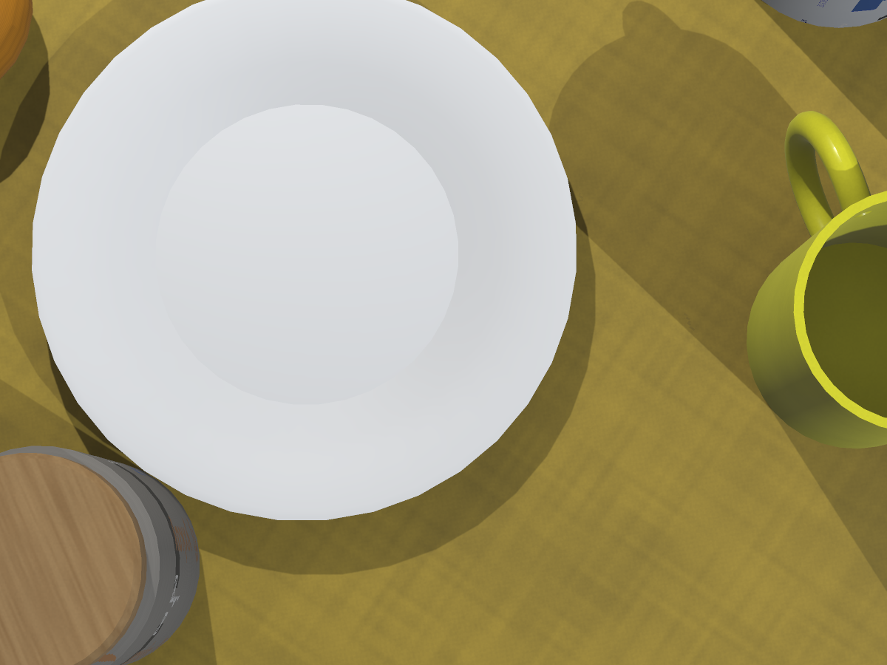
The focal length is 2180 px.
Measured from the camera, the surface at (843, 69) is 30.2 inches away.
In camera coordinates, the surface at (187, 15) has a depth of 29.5 inches.
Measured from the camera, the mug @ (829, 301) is 29.7 inches away.
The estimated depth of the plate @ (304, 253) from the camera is 29.8 inches.
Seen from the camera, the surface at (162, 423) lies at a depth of 29.1 inches.
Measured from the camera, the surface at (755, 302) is 29.7 inches away.
